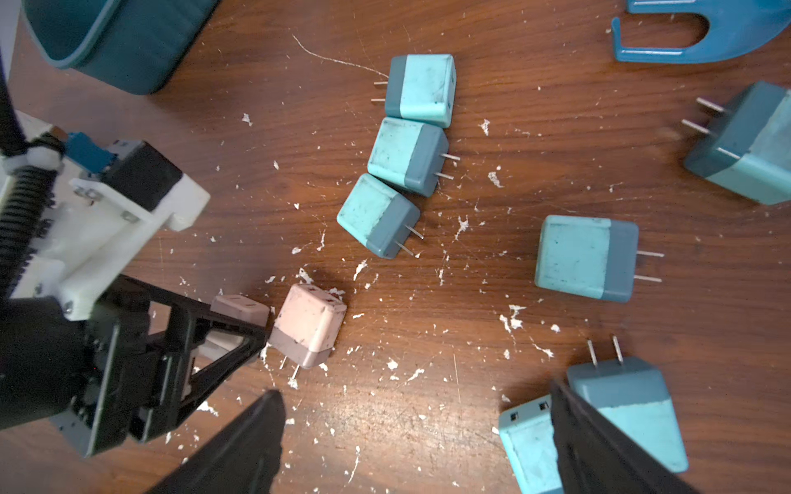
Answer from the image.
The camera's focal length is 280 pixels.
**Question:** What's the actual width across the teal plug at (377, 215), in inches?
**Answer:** 2.0 inches or so.

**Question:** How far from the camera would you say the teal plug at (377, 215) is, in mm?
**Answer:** Close to 191 millimetres.

